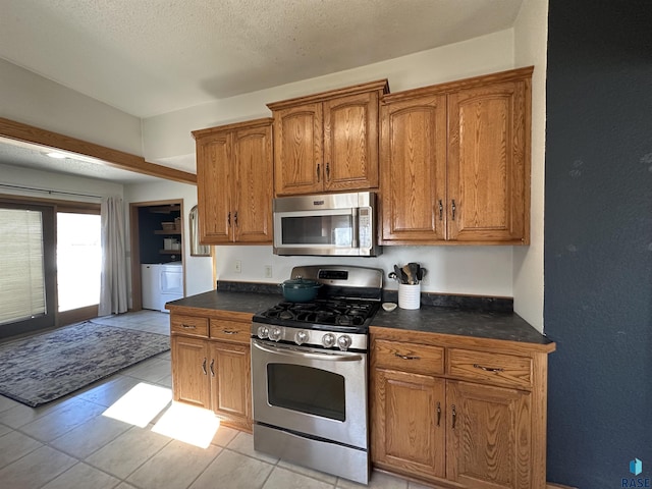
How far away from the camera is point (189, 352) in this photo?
2.05m

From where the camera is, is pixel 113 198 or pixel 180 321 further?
pixel 113 198

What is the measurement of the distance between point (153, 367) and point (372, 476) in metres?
2.61

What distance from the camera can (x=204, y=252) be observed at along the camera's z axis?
4.84 m

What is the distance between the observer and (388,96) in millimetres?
1728

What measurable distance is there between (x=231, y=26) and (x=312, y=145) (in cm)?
85

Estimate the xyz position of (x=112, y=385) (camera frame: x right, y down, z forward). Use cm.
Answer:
(-208, 138, 264)

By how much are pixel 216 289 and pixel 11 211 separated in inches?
149

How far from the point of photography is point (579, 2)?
1.23m

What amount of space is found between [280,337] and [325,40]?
196cm

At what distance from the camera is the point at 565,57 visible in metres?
1.26

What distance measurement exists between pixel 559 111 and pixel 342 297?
1665 mm

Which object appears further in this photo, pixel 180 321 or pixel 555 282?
pixel 180 321

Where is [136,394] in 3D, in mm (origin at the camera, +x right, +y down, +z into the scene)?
(-1733, 1370, 2475)

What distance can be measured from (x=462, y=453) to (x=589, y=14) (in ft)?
7.15

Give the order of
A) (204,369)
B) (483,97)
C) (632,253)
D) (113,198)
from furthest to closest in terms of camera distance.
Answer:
(113,198)
(204,369)
(483,97)
(632,253)

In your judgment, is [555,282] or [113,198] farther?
[113,198]

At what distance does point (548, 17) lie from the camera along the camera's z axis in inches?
50.7

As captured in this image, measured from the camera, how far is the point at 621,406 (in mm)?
1233

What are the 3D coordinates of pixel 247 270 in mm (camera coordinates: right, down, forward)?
(-758, 249, 2604)

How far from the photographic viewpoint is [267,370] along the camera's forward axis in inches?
67.3

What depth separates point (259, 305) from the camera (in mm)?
2072

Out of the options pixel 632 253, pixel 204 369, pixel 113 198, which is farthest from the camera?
pixel 113 198
